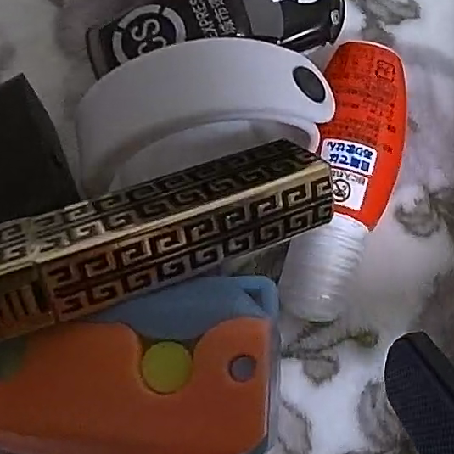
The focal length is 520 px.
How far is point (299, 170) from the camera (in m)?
0.109
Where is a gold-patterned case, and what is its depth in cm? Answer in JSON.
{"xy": [59, 266], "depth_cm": 9.7}
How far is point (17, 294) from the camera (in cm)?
9.6
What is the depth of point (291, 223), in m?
0.110
